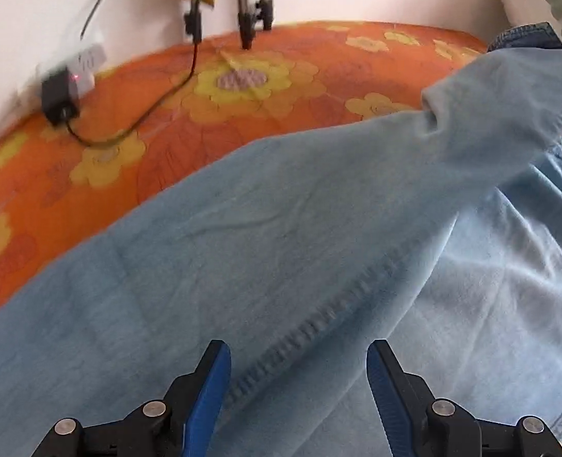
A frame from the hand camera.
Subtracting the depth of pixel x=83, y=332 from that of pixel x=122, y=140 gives 0.132 metres.
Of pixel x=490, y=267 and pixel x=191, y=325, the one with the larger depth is pixel x=490, y=267.
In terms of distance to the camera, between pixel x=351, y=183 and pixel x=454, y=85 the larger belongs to pixel x=454, y=85.
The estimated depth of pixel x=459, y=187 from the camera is 0.163 metres.
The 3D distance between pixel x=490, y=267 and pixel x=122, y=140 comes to 0.316 metres.
